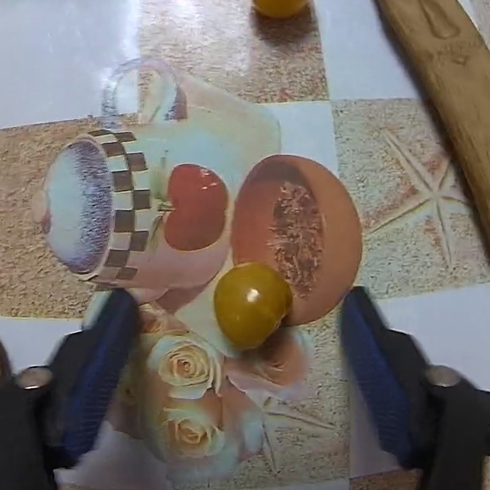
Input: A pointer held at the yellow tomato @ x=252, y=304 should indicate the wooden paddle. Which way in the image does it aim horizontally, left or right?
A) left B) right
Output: B
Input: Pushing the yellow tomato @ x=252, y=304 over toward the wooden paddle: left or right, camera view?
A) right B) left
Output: A
